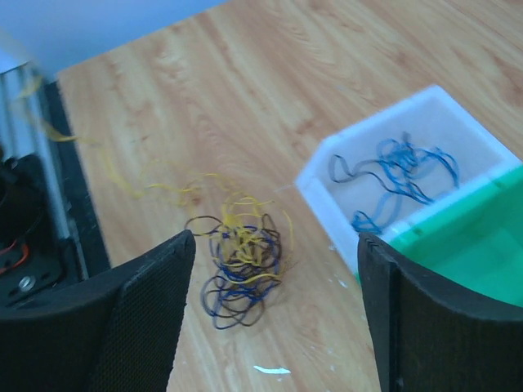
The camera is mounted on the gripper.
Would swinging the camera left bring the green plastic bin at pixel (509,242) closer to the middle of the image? No
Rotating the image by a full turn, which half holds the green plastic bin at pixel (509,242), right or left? Right
